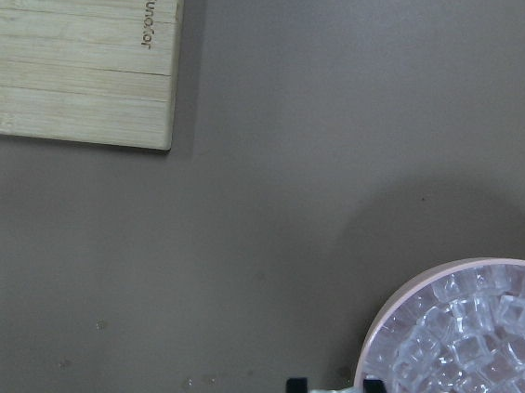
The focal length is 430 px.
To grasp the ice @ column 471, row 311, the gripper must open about 2.6 centimeters.
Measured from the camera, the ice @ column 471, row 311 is 31.4 centimeters away.
